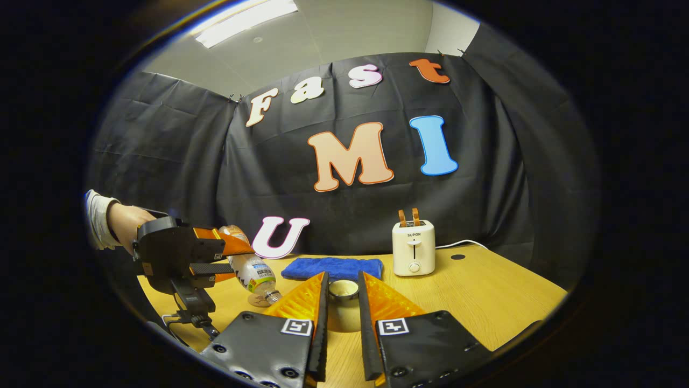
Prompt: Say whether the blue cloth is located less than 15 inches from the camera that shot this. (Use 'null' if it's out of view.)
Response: no

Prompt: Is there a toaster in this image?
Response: yes

